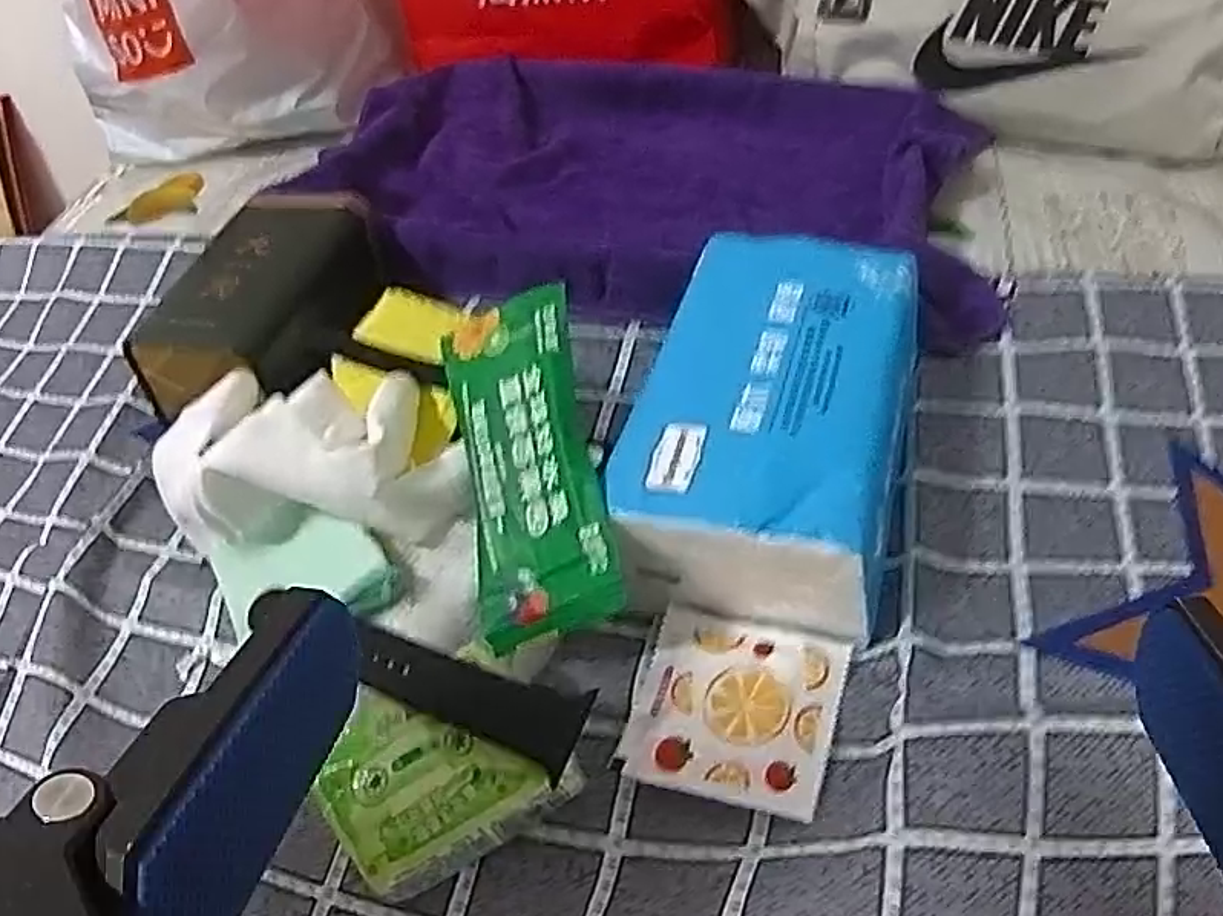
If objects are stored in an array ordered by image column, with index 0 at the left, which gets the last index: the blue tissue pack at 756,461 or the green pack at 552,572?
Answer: the blue tissue pack
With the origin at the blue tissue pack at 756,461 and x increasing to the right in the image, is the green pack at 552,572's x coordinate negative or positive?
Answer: negative
